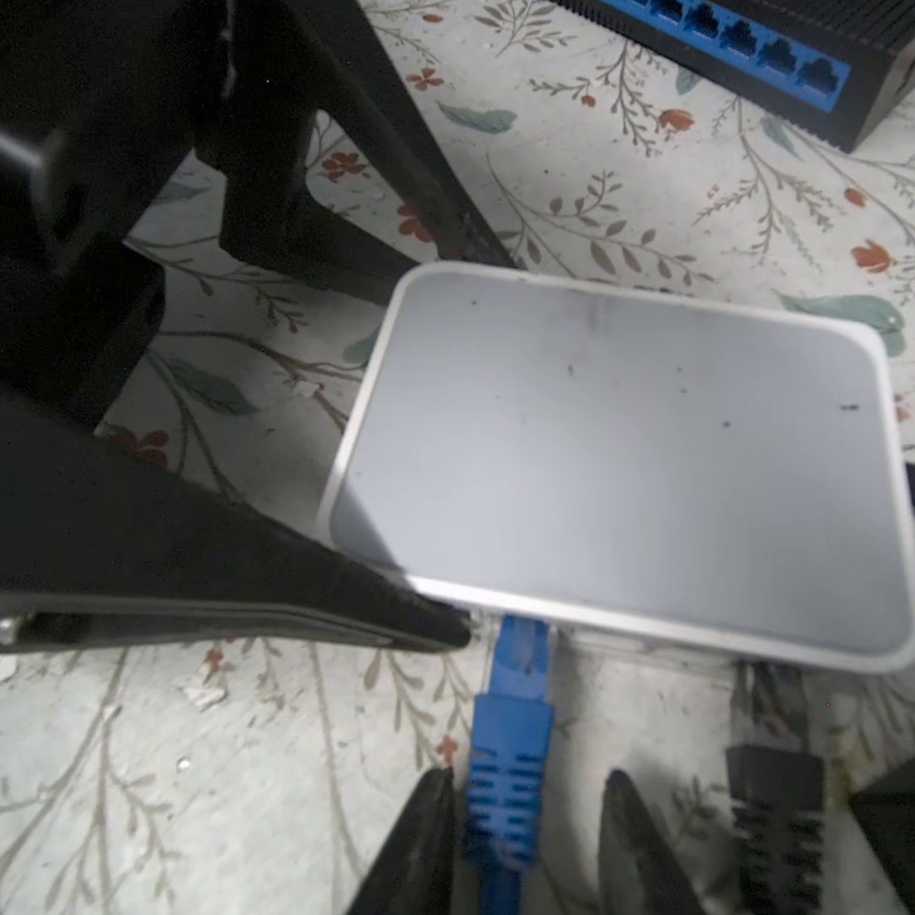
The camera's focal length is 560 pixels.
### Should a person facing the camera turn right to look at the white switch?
no

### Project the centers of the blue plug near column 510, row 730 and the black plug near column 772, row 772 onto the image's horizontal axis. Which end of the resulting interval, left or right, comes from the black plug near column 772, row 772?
right

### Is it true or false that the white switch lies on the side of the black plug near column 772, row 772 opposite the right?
true

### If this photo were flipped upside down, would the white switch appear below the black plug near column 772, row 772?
yes

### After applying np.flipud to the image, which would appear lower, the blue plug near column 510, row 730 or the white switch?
the white switch

